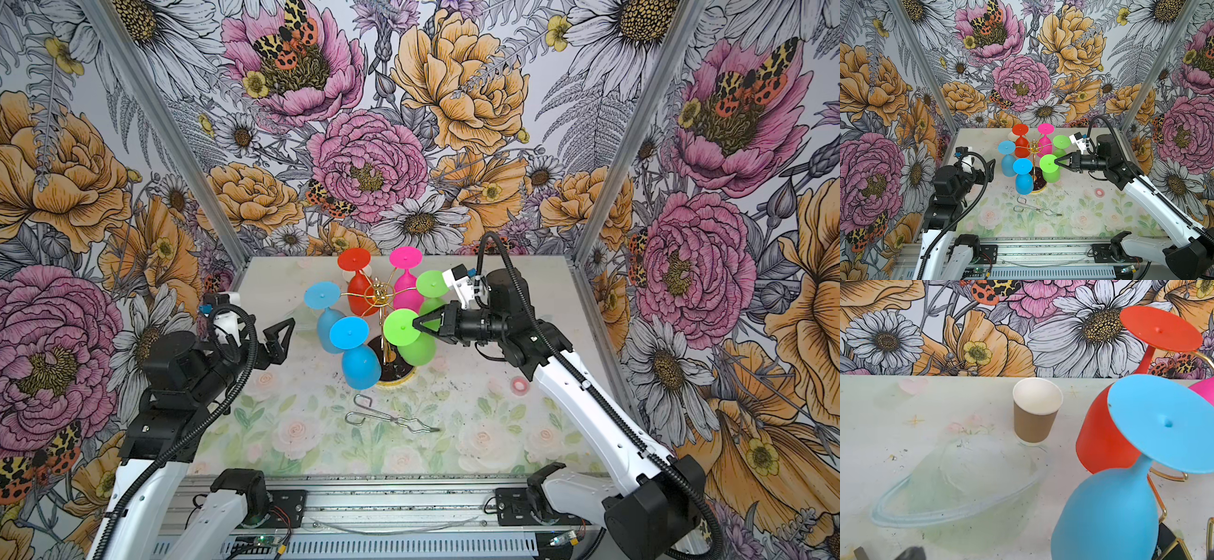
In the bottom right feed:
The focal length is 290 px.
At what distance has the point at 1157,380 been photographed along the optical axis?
7.23 inches

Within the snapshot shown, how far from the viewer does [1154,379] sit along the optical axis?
183 millimetres

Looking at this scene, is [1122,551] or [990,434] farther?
[990,434]

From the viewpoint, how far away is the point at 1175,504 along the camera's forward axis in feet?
1.590

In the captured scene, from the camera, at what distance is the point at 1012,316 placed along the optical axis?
59.4cm

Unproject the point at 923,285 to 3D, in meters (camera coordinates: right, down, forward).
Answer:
(-0.181, -0.228, 0.534)

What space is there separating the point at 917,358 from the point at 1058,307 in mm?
310

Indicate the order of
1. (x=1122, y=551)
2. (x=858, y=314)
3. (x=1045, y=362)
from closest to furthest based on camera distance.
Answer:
1. (x=1122, y=551)
2. (x=858, y=314)
3. (x=1045, y=362)

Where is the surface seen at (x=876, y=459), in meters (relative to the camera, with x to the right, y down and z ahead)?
(-0.225, 0.054, 0.488)

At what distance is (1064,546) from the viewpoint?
0.778ft

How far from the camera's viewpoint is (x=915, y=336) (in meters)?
0.599

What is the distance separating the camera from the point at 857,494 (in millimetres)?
448

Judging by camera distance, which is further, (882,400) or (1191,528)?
(882,400)

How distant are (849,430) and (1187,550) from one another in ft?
1.833

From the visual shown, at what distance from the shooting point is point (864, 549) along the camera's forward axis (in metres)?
0.401

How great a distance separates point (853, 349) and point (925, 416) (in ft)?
0.639

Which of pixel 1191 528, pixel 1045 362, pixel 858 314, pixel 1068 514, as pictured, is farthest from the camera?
pixel 1045 362

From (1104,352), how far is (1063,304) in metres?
0.167

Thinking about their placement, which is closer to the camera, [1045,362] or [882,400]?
[882,400]

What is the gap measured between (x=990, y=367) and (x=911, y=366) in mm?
161

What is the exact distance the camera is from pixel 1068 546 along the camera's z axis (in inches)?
9.13

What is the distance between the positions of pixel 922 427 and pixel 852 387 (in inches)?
6.38

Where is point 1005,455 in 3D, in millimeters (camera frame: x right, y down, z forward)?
(-32, 56, 517)
